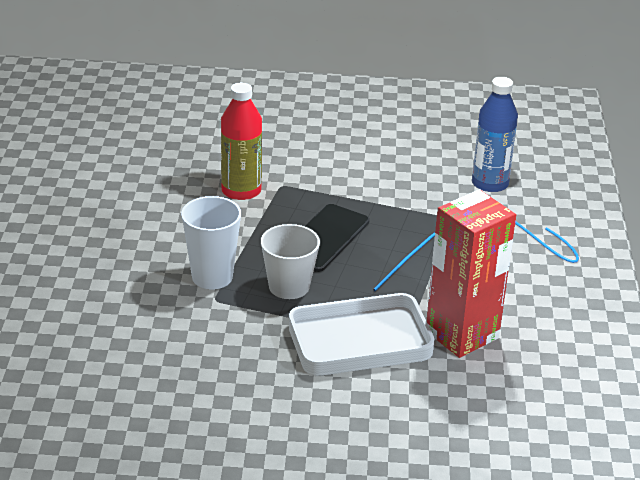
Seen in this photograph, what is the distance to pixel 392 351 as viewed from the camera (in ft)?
5.942

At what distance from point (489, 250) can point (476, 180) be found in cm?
41.7

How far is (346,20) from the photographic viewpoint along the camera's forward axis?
423.6 cm

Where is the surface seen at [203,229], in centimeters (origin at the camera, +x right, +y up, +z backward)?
(-15.5, 1.4, -186.8)

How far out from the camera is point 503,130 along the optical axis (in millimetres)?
2095

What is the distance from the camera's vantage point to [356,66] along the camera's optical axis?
13.149 ft

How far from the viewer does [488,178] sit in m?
2.146

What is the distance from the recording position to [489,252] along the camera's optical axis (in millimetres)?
1762

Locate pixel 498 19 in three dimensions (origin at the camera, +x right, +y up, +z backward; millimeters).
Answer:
(543, 671, -4274)

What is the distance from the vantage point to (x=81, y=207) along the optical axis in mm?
2091

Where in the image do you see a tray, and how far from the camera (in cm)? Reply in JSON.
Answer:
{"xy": [360, 334], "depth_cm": 186.8}

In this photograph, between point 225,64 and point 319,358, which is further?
point 225,64

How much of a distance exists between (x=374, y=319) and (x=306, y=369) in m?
0.141

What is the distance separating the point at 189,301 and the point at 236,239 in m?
0.107

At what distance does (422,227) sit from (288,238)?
0.236 metres

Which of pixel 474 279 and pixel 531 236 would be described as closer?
pixel 474 279

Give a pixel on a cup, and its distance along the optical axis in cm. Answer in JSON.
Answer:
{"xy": [289, 259], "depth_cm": 187.4}

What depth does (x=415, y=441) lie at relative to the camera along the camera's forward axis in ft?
5.617
